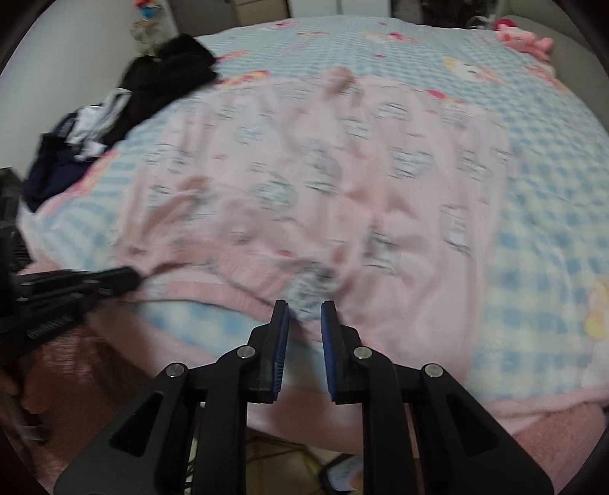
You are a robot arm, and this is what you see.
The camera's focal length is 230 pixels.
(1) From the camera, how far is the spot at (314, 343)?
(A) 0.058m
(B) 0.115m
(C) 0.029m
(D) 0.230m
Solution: (B) 0.115m
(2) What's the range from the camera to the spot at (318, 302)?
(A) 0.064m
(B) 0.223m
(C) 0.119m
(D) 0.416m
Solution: (C) 0.119m
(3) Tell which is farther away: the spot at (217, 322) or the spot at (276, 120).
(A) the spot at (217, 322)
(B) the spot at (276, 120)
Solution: (B) the spot at (276, 120)
